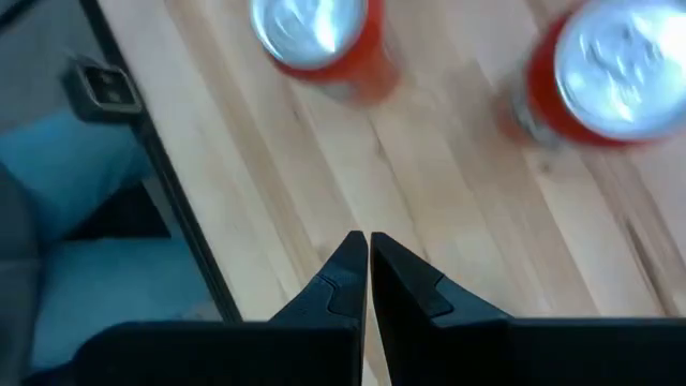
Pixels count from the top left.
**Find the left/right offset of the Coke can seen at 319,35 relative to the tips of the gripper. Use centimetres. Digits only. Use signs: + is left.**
+2.0

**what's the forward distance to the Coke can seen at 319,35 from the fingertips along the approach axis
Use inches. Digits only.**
2.9

